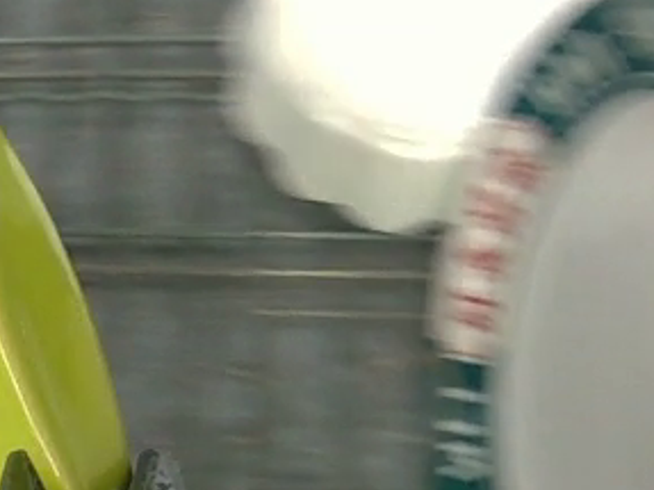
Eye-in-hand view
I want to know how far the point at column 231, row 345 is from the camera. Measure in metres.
0.374 metres
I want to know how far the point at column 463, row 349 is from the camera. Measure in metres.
0.360 metres
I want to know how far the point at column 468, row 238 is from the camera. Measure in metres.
0.356 metres
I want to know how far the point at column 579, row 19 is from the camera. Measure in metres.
0.288 metres
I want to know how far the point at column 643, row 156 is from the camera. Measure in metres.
0.277 metres
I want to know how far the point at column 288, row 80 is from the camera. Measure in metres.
0.355 metres
